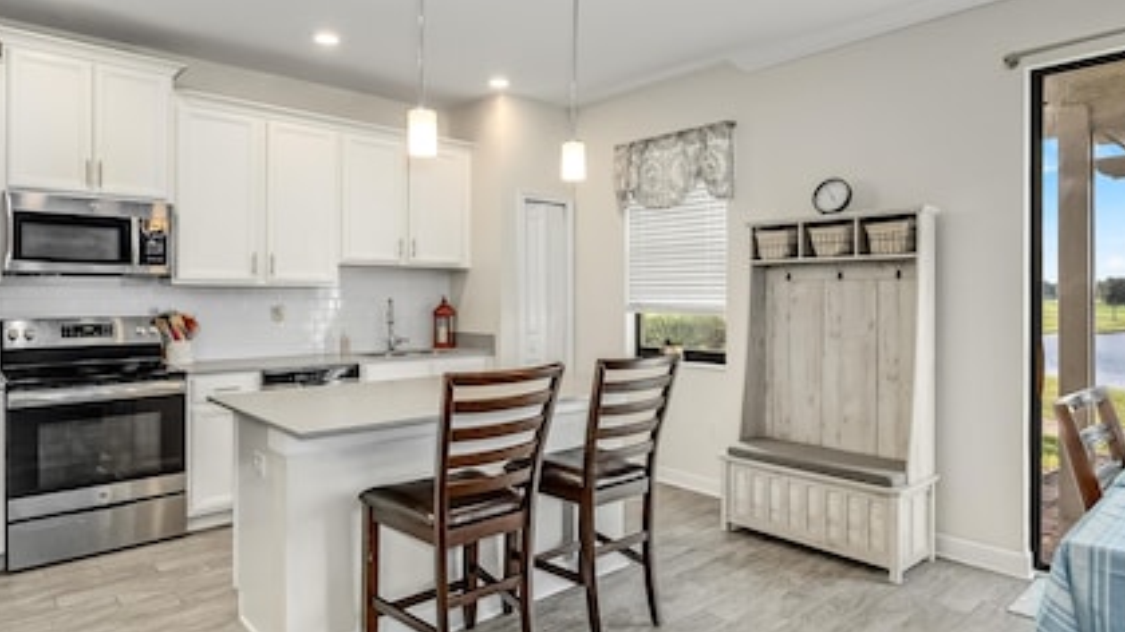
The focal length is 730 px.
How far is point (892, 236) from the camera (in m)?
3.617
